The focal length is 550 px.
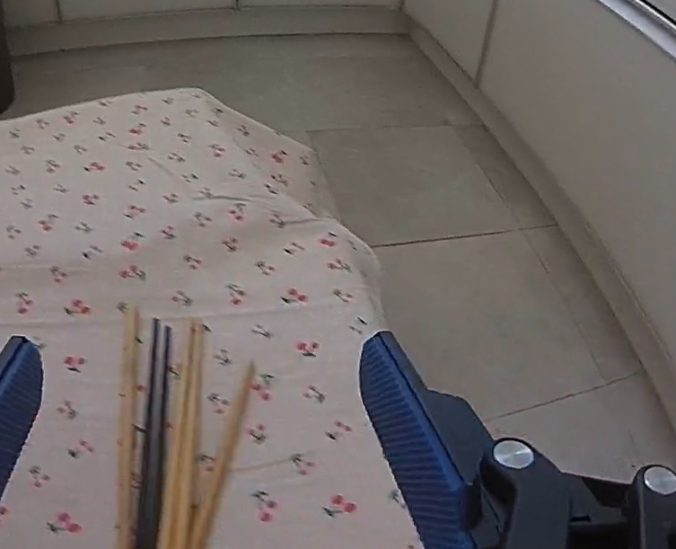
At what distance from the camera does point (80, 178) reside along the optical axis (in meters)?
0.431

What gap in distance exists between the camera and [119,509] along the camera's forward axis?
26.7cm

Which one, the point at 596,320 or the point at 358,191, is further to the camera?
the point at 358,191

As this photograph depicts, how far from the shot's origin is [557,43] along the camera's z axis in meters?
0.748

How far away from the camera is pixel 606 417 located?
65.9 cm

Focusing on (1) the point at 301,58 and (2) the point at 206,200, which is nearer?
(2) the point at 206,200

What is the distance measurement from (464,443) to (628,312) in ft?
2.512

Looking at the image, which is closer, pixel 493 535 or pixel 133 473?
pixel 493 535

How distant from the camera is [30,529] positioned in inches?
9.76

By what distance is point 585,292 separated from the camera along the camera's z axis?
0.803m

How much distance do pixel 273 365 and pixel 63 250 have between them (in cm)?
17.9

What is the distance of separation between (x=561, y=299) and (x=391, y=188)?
0.332 m

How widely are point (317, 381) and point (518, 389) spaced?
1.379 ft

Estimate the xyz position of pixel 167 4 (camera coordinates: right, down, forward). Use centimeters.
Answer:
(-35.9, -59.7, 107.9)

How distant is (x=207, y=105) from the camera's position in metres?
0.524

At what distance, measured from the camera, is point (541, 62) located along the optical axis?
79.6 centimetres

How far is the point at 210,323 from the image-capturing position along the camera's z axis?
36.5 centimetres

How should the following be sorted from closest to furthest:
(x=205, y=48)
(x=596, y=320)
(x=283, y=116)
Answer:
(x=596, y=320) < (x=283, y=116) < (x=205, y=48)

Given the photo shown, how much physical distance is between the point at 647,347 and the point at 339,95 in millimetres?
755

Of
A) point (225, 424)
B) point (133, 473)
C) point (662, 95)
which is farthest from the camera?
point (662, 95)

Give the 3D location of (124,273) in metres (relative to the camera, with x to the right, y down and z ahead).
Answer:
(-0.151, 0.001, 0.373)

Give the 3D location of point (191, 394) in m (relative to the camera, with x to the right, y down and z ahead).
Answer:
(-0.085, 0.073, 0.321)

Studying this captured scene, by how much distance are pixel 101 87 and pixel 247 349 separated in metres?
0.898
